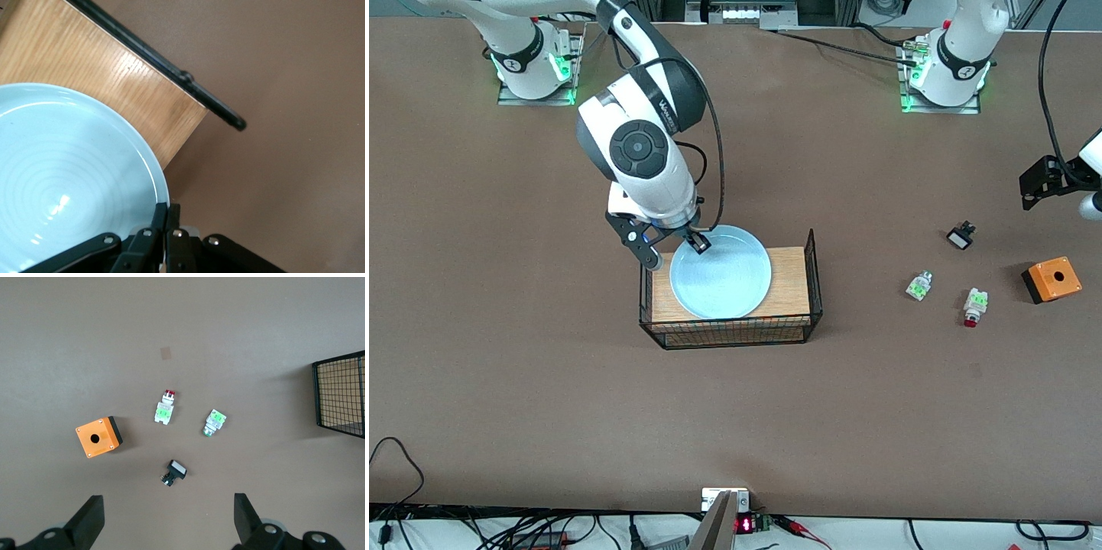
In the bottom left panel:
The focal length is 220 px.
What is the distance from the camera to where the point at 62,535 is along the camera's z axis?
0.102 m

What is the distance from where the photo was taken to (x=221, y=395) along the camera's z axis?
1.801 ft

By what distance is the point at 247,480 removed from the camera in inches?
22.55

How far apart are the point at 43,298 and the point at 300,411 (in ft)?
2.269

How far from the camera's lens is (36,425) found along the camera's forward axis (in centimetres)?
57.9

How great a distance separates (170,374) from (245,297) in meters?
0.252

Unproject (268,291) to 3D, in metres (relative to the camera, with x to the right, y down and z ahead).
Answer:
(0.197, -0.292, 0.514)

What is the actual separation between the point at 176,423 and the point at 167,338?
8.33 inches

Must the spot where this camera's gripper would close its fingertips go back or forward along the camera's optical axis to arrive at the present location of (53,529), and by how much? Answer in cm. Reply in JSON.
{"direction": "back", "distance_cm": 5.9}

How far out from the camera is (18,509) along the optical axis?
2.005 feet

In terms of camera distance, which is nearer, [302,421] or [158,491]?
[302,421]

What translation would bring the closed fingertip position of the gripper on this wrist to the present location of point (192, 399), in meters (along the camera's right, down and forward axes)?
(0.032, -0.102, 0.389)

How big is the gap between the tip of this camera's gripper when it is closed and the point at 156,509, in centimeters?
47.5

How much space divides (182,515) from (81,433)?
0.335 meters

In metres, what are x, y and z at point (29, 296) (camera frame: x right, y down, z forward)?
(-0.380, -0.294, 0.538)

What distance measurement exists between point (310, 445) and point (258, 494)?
18.2 cm

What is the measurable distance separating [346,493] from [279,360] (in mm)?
385

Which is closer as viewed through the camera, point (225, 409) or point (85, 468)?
point (225, 409)

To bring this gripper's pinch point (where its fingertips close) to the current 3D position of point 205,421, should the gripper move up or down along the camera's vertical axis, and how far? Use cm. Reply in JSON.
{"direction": "up", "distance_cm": 4.8}

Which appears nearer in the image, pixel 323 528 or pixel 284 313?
pixel 284 313

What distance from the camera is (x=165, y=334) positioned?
0.536 m

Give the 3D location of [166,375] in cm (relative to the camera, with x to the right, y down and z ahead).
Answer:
(-4.5, -10.0, 54.8)

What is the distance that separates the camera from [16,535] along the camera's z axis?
0.621m

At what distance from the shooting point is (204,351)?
21.14 inches

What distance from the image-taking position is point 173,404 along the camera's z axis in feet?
1.826
